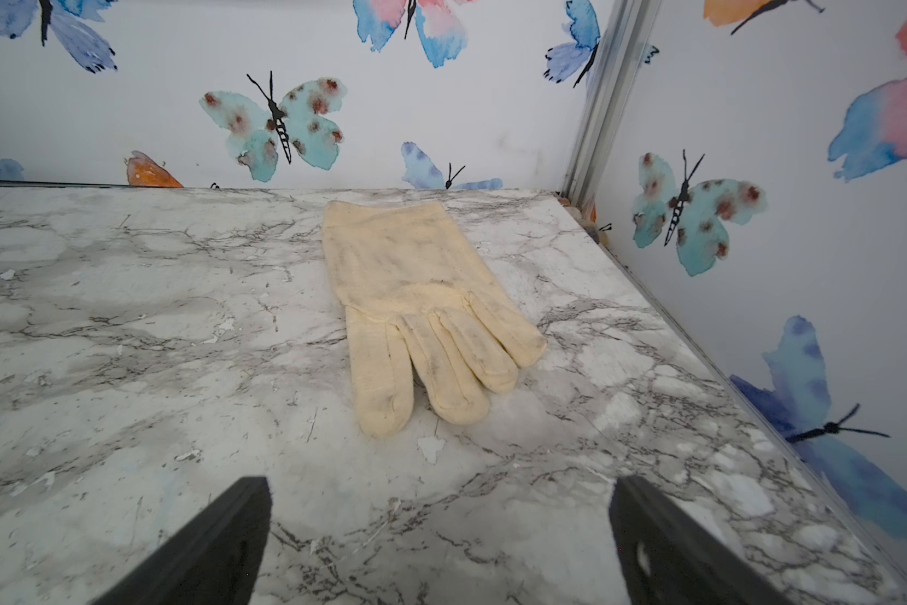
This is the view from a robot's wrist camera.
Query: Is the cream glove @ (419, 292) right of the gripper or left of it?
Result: left
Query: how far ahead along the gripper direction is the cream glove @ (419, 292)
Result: 18.7 cm
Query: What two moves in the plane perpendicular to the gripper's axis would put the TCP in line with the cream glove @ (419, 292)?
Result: 1.1 cm left, 3.8 cm down
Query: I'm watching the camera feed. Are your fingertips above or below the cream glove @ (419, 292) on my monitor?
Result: below
